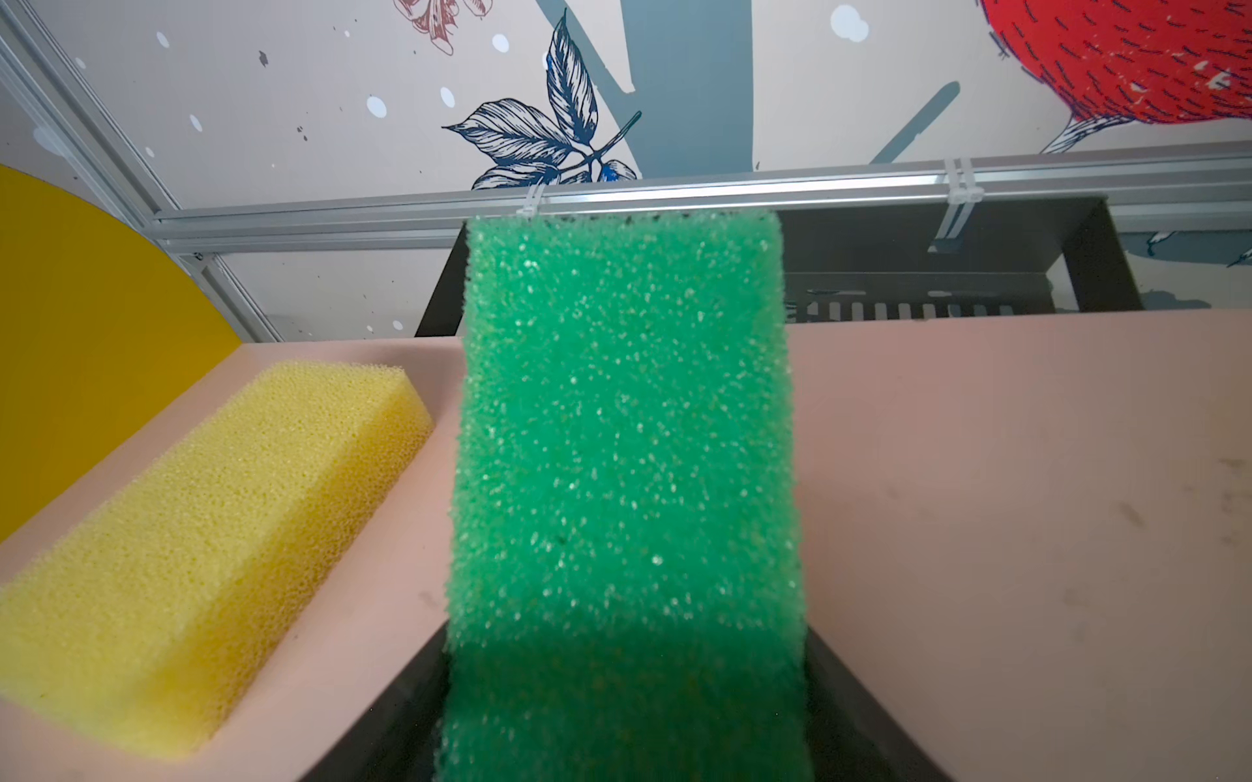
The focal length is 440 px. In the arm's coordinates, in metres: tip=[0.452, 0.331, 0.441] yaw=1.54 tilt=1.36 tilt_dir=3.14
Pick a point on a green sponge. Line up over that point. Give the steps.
Green sponge: at (636, 408)
Going straight down, the gripper lands at: (630, 677)
Offset right in the image ≈ 0.009 m
Offset up in the image ≈ 0.015 m
Image right, in the arm's axes = (cos(yaw), sin(yaw)) = (cos(1.54), sin(1.54)) = (0.031, 1.000)
Image up, in the arm's axes = (-sin(yaw), cos(yaw)) = (-1.000, 0.031)
Move = offset right · image right + offset up · image up = 0.009 · (0.031, 1.000) + 0.015 · (-1.000, 0.031) = (-0.015, 0.009) m
New position = tip + move = (0.452, 0.331) + (-0.015, 0.009) = (0.437, 0.340) m
Length of the move = √((-0.015)² + 0.009²) = 0.017 m
Already lined up (within 0.02 m)? 0.017 < 0.02, so yes
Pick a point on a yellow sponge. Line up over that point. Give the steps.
Yellow sponge: at (145, 617)
Going straight down, the gripper lands at: (630, 677)
Offset right in the image ≈ -0.116 m
Offset up in the image ≈ 0.009 m
Image right, in the arm's axes = (cos(yaw), sin(yaw)) = (cos(1.54), sin(1.54)) = (0.031, 1.000)
Image up, in the arm's axes = (-sin(yaw), cos(yaw)) = (-1.000, 0.031)
Move = offset right · image right + offset up · image up = -0.116 · (0.031, 1.000) + 0.009 · (-1.000, 0.031) = (-0.013, -0.116) m
New position = tip + move = (0.452, 0.331) + (-0.013, -0.116) = (0.439, 0.215) m
Length of the move = √((-0.013)² + (-0.116)²) = 0.117 m
Already lined up (within 0.02 m)? 0.117 ≥ 0.02, so no
